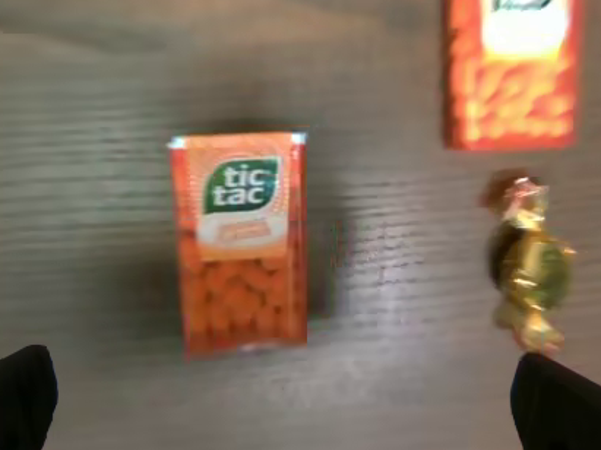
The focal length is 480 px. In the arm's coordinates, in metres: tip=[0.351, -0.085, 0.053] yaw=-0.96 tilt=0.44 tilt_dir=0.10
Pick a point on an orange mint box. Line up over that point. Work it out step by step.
Orange mint box: pixel (242, 238)
Going straight down, the gripper lands at: (250, 312)
Error right in the image ≈ -0.003 m
Error up in the image ≈ 0.023 m
Image right, in the arm's axes = (cos(yaw), sin(yaw)) = (cos(-0.96), sin(-0.96)) = (0.574, -0.819)
Image up, in the arm's axes = (-sin(yaw), cos(yaw)) = (0.819, 0.574)
Move = error right × image right + error up × image up = -0.003 × (0.574, -0.819) + 0.023 × (0.819, 0.574) = (0.017, 0.016) m
Goal = tip + move = (0.351, -0.085) + (0.017, 0.016) = (0.368, -0.069) m
Distance to move = √(0.017² + 0.016²) = 0.023 m
Lined up before moving (within 0.02 m)? 0.023 ≥ 0.02, so no
